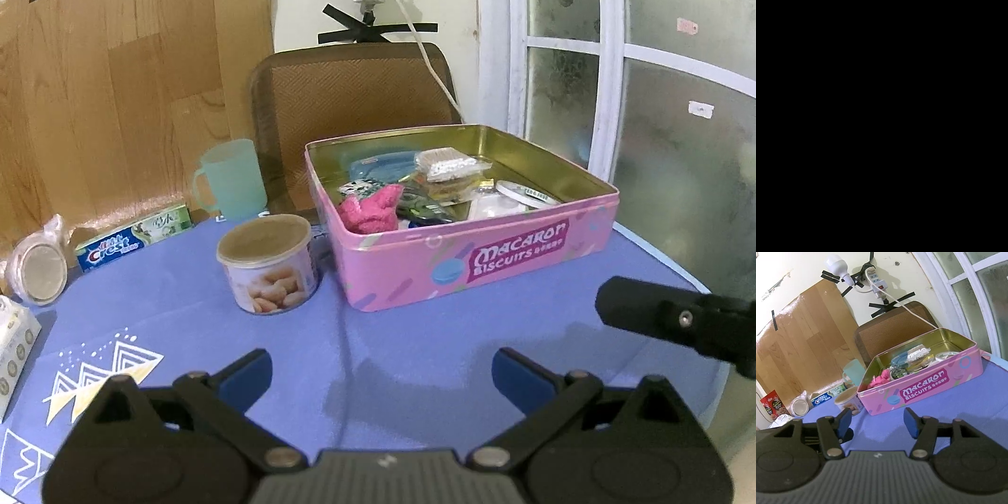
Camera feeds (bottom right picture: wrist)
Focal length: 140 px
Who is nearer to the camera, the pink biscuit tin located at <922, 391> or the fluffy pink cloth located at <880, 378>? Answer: The pink biscuit tin
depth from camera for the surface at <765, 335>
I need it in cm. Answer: 59.8 centimetres
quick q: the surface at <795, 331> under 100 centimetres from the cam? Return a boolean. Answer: True
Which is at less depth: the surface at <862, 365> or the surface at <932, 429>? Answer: The surface at <932, 429>
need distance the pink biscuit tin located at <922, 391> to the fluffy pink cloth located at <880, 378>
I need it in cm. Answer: 13.0 centimetres
